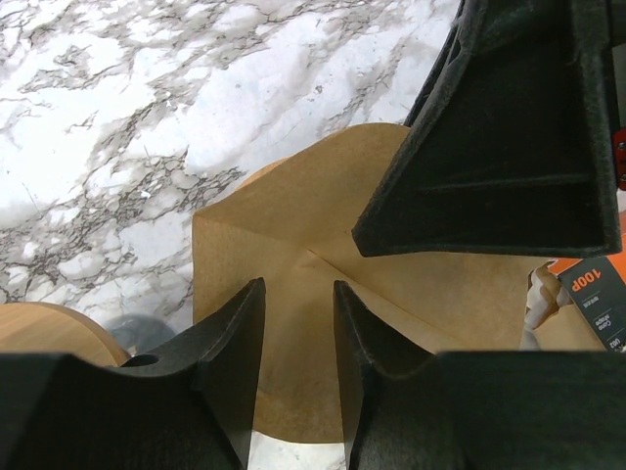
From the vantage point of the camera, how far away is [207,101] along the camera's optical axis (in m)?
0.352

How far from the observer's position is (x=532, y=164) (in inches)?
3.98

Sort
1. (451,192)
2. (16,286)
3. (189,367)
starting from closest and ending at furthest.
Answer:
(189,367), (451,192), (16,286)

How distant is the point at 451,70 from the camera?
91 mm

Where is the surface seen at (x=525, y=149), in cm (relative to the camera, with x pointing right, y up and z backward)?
(5.5, 2.4, -10.0)

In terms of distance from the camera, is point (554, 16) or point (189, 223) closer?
point (554, 16)

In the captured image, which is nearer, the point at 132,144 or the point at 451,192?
the point at 451,192

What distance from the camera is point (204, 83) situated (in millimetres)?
354

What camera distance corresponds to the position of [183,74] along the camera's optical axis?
0.354m

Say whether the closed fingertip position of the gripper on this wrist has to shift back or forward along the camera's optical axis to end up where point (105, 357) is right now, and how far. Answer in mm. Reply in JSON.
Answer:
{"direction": "forward", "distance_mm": 45}

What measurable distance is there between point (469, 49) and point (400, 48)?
312 mm

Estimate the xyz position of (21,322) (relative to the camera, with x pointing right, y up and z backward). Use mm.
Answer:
(-151, -42, -194)

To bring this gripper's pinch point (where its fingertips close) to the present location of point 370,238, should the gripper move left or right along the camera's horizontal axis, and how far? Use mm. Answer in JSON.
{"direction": "right", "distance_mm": 26}

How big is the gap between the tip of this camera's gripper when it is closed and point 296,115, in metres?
0.245

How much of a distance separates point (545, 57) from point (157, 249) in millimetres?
324

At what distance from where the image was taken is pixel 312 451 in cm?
33.1

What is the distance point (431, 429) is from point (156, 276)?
33.7 centimetres

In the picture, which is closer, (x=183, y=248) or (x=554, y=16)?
(x=554, y=16)

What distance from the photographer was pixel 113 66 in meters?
0.353

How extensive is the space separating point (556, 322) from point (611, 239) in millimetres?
244

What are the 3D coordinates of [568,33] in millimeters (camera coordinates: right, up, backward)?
(52, 42, -78)

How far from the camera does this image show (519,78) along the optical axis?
8.9cm

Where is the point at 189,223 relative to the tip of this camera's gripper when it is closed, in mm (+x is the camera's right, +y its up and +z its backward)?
(-107, 33, -195)

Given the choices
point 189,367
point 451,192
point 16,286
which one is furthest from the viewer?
point 16,286

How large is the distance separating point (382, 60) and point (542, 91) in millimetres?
303

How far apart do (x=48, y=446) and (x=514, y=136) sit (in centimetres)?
10.9

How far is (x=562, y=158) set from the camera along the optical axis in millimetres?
96
